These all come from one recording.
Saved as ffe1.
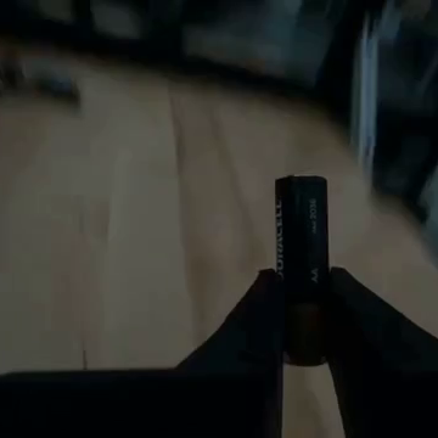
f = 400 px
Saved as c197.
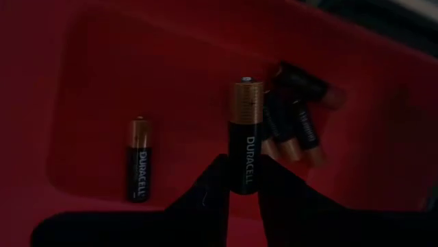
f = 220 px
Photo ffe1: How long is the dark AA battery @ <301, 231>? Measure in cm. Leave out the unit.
4.7

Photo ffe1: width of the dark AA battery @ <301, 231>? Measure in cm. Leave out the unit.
1.4

